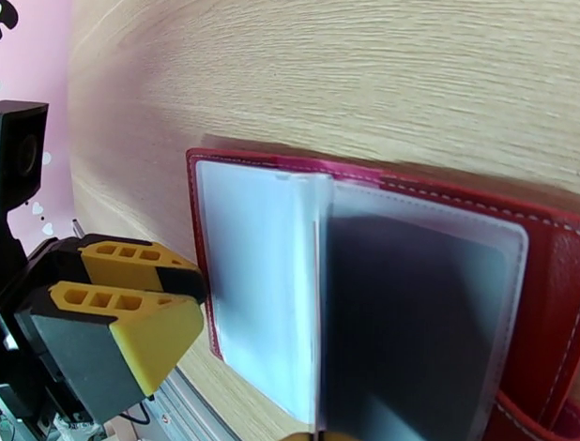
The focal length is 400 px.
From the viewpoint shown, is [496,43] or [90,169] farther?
[90,169]

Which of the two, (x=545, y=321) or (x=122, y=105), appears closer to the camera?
(x=545, y=321)

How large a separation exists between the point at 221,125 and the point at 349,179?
77 mm

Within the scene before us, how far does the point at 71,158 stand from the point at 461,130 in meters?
0.587

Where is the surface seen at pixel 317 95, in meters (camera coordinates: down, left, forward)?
(-0.037, -0.008, 0.112)

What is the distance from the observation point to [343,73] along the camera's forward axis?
103 millimetres

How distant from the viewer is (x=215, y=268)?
0.168m

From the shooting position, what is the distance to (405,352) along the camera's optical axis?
88 mm

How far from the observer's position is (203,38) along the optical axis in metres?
0.158

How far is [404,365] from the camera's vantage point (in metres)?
0.089

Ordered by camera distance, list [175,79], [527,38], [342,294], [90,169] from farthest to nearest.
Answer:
1. [90,169]
2. [175,79]
3. [342,294]
4. [527,38]

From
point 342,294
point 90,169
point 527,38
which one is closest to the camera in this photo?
point 527,38

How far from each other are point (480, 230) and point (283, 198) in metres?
0.064

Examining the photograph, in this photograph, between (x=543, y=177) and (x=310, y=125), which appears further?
(x=310, y=125)

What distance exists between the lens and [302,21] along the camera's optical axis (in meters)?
0.110

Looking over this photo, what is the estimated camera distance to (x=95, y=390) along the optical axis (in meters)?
0.132

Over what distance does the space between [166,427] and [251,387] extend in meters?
0.255

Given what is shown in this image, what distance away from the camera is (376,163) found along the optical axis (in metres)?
0.100

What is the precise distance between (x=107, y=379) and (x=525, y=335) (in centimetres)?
14.0

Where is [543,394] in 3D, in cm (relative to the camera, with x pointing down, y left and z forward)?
(3.5, -5.2, 6.3)

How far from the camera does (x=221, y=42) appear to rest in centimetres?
14.8

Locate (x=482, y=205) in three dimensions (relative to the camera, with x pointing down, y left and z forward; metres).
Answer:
(-0.003, -0.037, 0.071)
